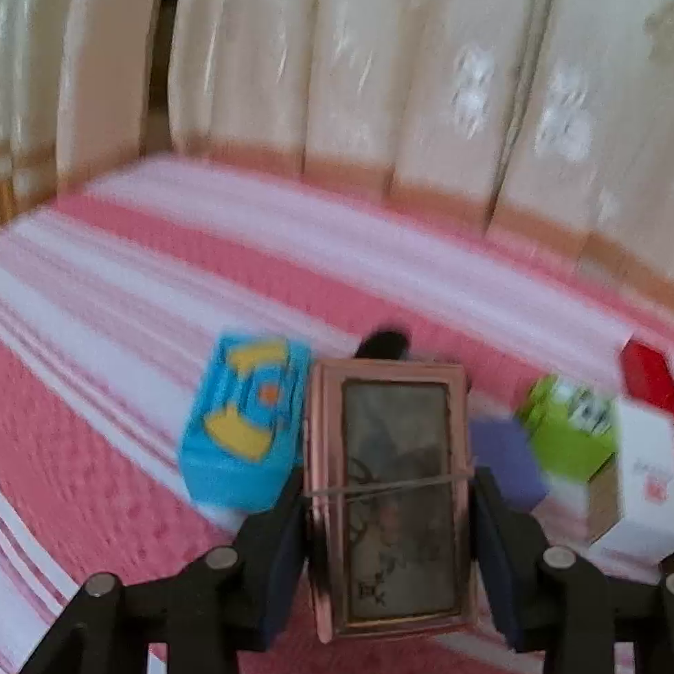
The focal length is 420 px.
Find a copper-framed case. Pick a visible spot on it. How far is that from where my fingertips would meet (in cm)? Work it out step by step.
Where the fingertips would meet: pixel (389, 482), depth ~ 13.1 cm
Copper-framed case: pixel (342, 384), depth ~ 10.4 cm
Ahead = object depth - fingertip depth = 10.4 - 13.1 = -2.7 cm
Right of the fingertips ~ -1.2 cm
Down from the fingertips ~ -3.2 cm
Distance = sqrt(ahead**2 + right**2 + down**2) = sqrt((-2.7)**2 + (-1.2)**2 + (-3.2)**2) = 4.4 cm
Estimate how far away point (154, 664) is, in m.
0.093
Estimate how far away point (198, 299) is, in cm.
22.3
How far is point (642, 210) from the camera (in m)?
0.313
